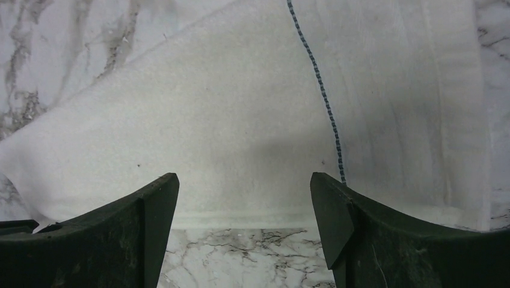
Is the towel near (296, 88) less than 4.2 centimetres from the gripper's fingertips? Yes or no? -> no
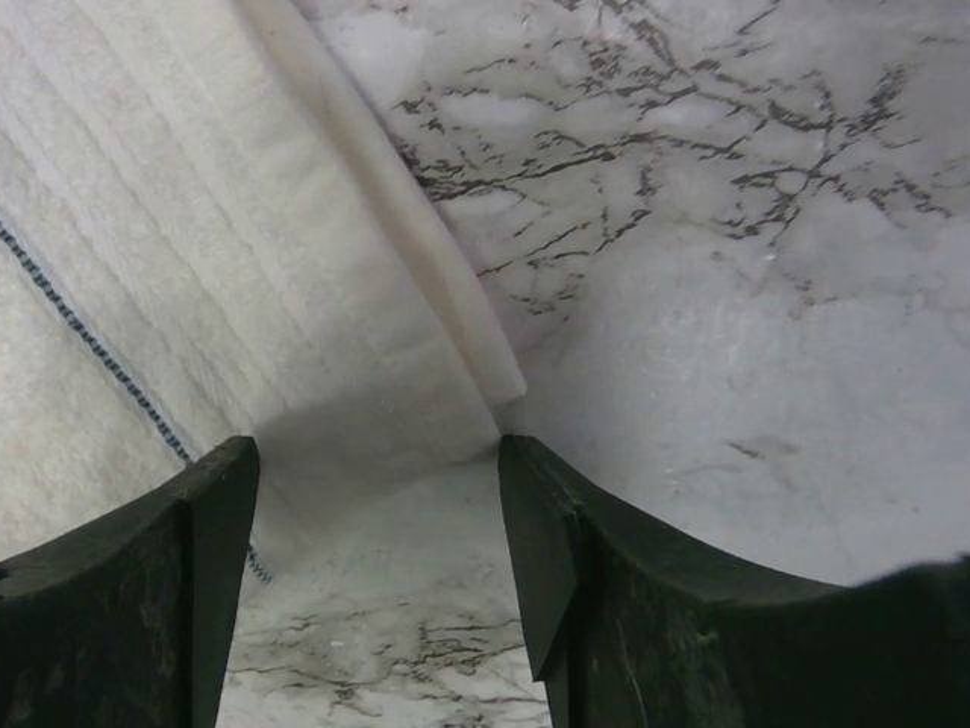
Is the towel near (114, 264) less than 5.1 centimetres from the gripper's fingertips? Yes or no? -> no
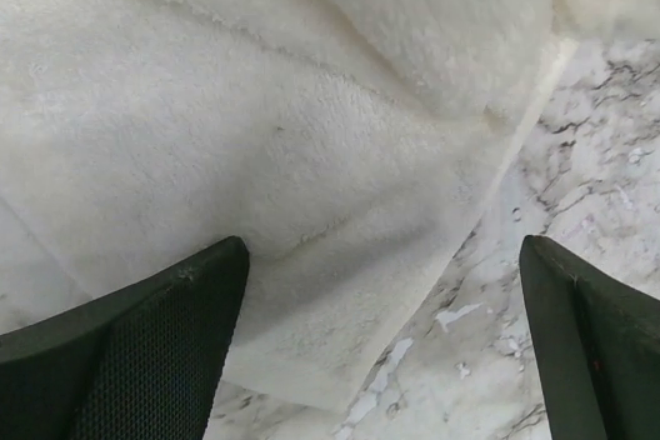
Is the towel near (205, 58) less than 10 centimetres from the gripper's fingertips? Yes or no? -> yes
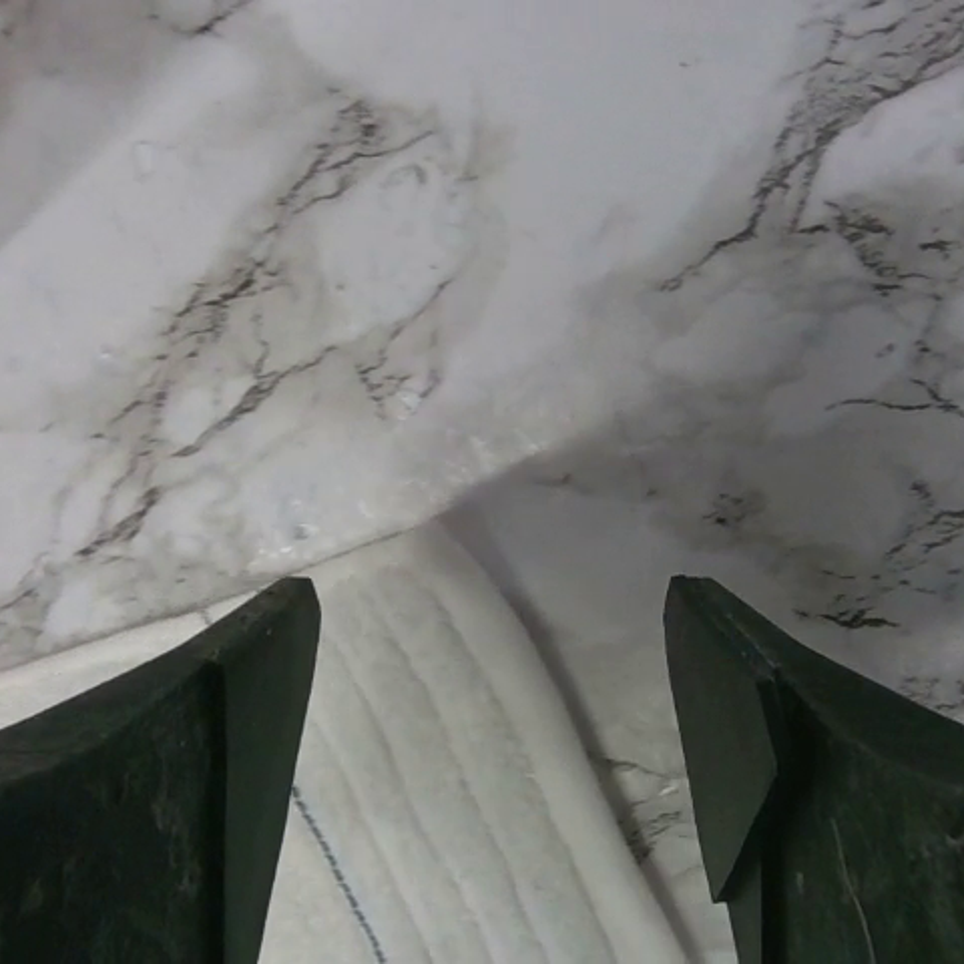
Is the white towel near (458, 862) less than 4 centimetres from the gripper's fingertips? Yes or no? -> no
